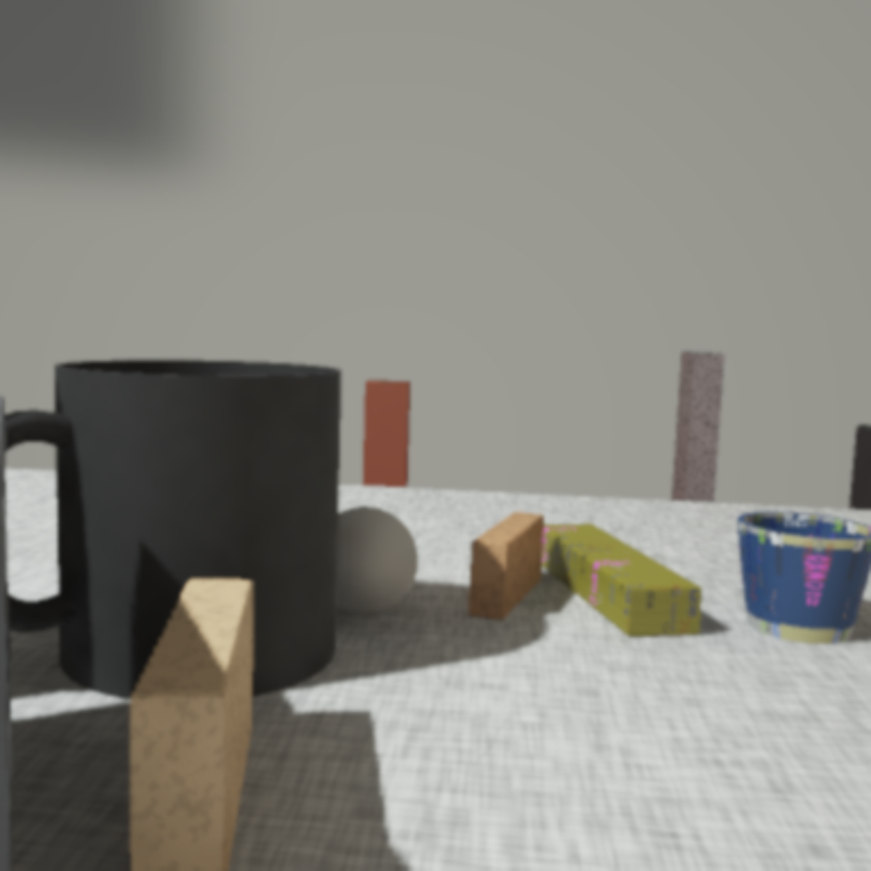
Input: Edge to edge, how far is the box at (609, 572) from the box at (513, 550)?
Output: about 8 mm
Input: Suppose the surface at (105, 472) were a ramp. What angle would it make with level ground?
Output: about 90 deg
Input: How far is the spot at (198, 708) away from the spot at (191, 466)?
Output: about 105 mm
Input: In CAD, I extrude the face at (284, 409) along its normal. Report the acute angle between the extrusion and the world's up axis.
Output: about 90 deg
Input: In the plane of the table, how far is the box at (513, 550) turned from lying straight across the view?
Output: about 71 deg
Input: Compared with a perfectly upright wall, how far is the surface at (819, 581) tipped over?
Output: about 9 deg
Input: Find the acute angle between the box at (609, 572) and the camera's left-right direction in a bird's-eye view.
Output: about 78 deg
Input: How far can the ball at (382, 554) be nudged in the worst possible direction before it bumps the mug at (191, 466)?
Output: about 4 mm
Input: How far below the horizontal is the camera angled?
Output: about 7 deg
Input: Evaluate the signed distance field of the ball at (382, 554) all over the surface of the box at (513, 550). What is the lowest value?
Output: about 21 mm
